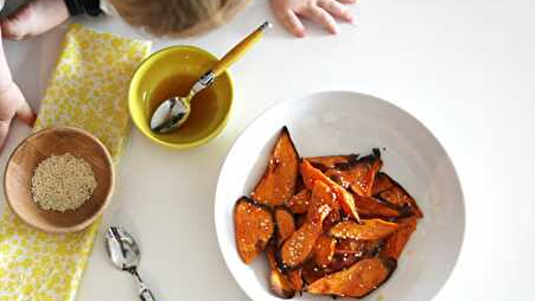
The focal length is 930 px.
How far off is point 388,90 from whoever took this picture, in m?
roughly 0.924 m

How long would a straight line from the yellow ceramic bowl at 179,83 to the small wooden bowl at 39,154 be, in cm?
roughly 15.1 cm

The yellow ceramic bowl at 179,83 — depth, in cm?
roughly 90.5 cm

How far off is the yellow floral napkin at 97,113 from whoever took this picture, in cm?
roughly 90.5 cm

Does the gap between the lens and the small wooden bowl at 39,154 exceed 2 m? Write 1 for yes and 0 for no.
0

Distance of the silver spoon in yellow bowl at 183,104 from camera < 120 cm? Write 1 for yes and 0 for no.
1

